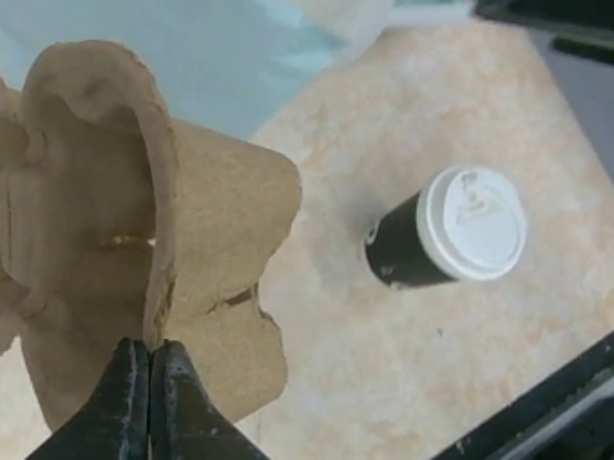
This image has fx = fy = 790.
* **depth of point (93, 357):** 17.3cm
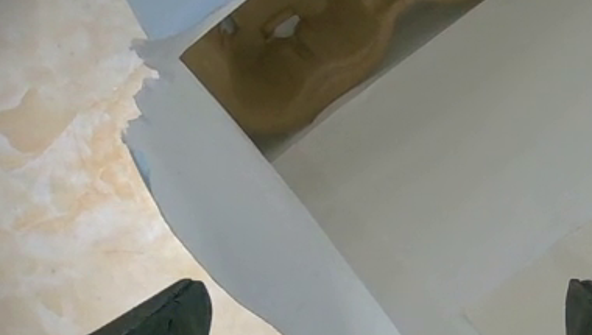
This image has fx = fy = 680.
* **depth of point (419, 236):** 23.2cm
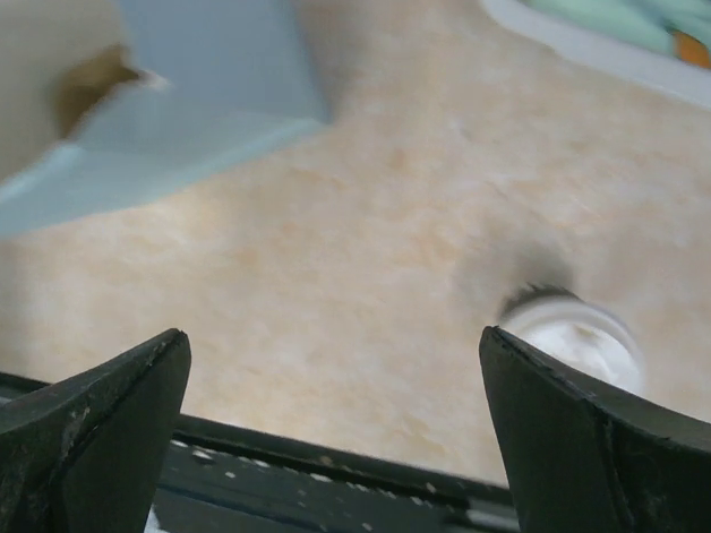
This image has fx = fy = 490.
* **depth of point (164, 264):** 46.9cm
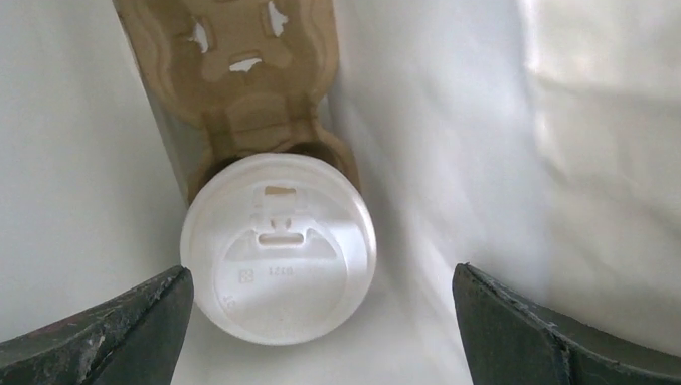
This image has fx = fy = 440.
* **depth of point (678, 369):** 6.5cm
